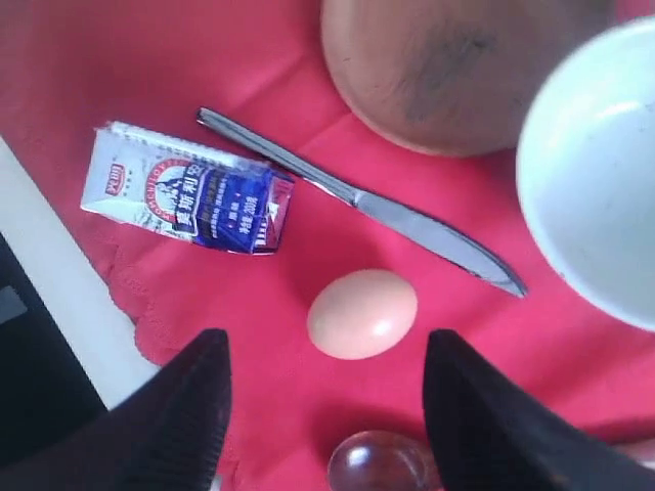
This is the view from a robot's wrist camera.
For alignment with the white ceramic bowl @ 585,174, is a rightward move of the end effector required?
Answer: yes
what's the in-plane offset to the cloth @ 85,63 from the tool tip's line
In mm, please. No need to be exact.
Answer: 154 to the left and 56 up
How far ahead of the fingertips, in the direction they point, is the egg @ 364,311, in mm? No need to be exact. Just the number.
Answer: 112
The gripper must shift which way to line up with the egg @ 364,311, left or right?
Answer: right
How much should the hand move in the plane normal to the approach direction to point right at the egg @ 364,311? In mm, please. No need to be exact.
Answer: 19 to the right and 50 down
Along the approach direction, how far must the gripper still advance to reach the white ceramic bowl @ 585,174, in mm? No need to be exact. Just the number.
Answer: 147
